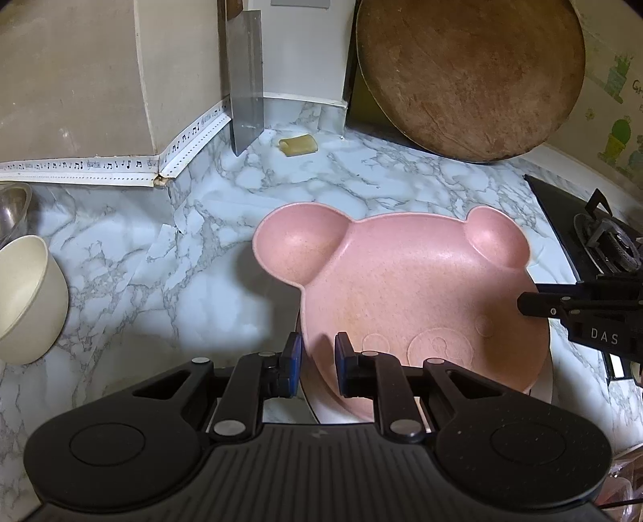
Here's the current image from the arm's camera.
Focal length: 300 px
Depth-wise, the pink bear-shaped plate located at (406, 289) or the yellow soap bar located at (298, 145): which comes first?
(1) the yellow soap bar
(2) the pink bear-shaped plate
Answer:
(2)
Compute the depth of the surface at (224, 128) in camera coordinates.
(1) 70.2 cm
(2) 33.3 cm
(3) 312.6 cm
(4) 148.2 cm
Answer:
(2)
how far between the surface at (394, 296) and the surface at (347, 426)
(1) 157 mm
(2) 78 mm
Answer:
(1)
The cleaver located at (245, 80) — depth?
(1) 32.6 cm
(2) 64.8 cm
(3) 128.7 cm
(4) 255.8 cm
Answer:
(1)
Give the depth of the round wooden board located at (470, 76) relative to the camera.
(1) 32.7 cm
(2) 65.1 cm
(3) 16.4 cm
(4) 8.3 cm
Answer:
(1)
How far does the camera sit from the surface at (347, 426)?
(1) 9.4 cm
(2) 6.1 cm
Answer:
(2)
